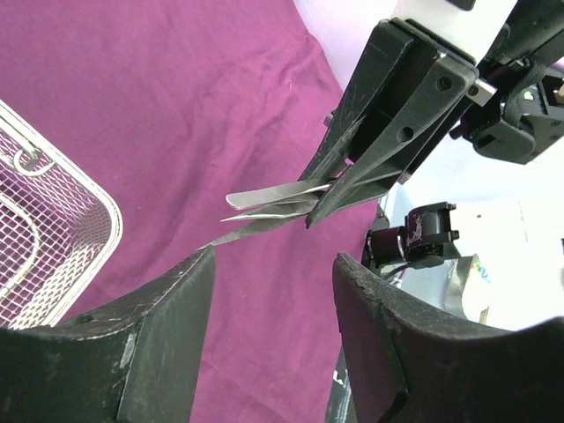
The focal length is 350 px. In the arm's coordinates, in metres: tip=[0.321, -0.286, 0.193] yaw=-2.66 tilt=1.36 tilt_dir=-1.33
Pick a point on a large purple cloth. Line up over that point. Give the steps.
Large purple cloth: at (187, 103)
Going straight down, the gripper lands at: (100, 295)
Gap right in the image ≈ 0.050 m
Gap up in the image ≈ 0.208 m
Image right, in the arm's axes = (cos(yaw), sin(yaw)) = (cos(-2.66), sin(-2.66)) = (-0.886, -0.463)
Image up, in the arm's axes = (-sin(yaw), cos(yaw)) = (0.463, -0.886)
Move = gap right × image right + gap up × image up = 0.050 × (-0.886, -0.463) + 0.208 × (0.463, -0.886) = (0.052, -0.207) m
Target = tip + move = (0.321, -0.286) + (0.052, -0.207) = (0.373, -0.493) m
Length of the move = √(0.052² + (-0.207)²) = 0.213 m
Already lined up (within 0.02 m)? 0.213 ≥ 0.02, so no
